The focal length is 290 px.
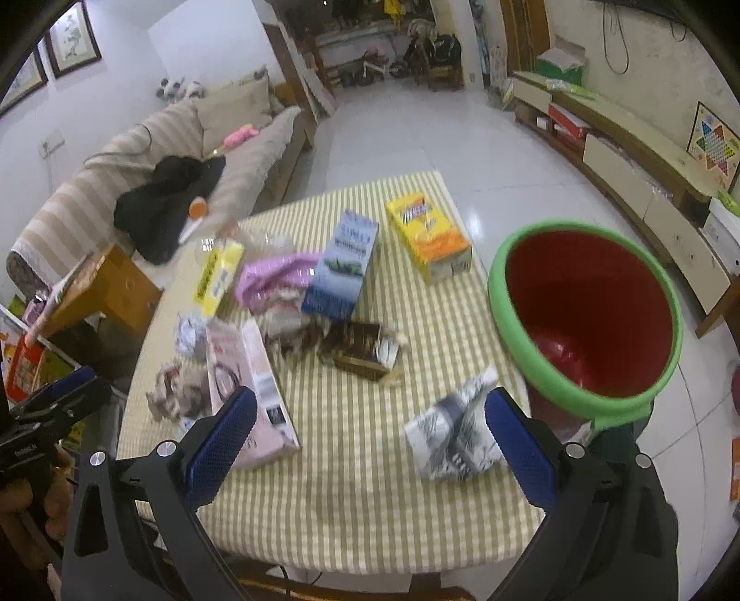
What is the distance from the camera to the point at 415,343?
0.275 metres

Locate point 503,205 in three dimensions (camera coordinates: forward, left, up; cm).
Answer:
(102.8, -54.8, 43.7)

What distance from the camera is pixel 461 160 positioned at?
130.3 cm

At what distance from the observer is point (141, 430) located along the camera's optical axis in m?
0.281

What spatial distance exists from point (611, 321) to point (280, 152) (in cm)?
134.8

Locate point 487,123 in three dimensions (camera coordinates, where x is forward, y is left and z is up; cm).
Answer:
(157.7, -83.1, 132.9)

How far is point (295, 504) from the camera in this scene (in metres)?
0.204

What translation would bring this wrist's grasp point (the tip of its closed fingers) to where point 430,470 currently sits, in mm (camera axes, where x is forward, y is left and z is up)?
(37, -39, -71)

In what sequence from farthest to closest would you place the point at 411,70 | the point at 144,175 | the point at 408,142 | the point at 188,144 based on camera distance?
the point at 411,70, the point at 408,142, the point at 188,144, the point at 144,175

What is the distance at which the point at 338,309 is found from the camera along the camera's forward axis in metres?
0.257

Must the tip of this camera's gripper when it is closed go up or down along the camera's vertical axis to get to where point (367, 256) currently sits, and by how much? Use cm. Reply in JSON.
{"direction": "up", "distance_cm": 9.4}

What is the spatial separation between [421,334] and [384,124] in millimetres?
2188

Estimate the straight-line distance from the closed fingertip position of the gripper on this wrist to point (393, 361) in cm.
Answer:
13.5

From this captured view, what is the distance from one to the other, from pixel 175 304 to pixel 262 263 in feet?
0.772

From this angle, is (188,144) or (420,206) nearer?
(420,206)

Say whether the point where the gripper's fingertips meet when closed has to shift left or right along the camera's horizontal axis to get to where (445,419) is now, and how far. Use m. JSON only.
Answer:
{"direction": "right", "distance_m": 0.050}

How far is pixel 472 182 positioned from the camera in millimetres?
1160

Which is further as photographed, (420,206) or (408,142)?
(408,142)

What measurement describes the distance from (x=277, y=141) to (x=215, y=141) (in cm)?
49.2

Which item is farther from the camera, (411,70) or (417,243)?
(411,70)

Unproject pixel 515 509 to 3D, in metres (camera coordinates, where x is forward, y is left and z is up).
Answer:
(0.163, -0.115, -0.158)

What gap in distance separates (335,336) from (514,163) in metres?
1.441

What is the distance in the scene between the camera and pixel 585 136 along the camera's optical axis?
88.7cm

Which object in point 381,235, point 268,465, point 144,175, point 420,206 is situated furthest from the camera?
point 144,175

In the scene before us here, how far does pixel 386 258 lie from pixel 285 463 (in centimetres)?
26.0

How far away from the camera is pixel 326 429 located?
245 mm

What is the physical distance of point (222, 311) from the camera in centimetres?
37.0
